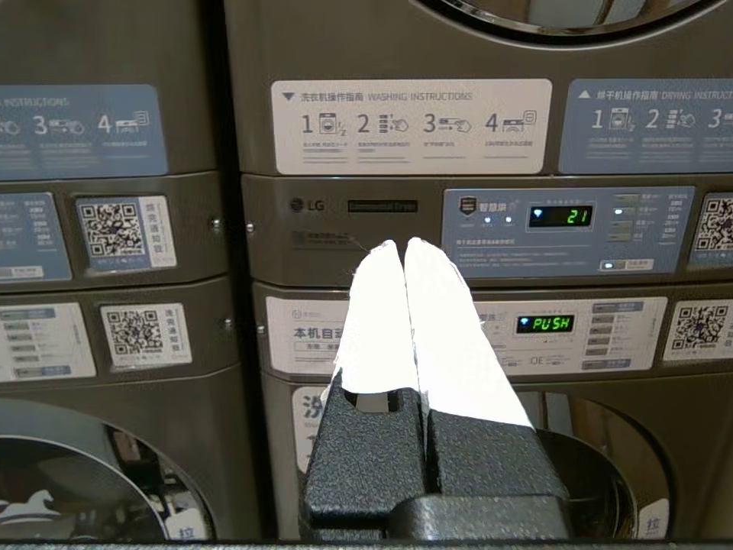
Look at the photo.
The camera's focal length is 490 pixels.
Which is closest to the camera between the display near 560,217 and the surface at 20,467? The display near 560,217 is nearer.
Need depth of the surface at 689,369 from the camera. I'd estimate 25.5 inches.
Depth reading at the surface at 202,166? It's about 21.9 inches away.
Report the depth value at the surface at 275,342. 24.2 inches.
For this image, determine the depth of the surface at 658,81. It's 19.4 inches away.
For this image, determine the depth of the surface at 92,102. 19.7 inches or so.
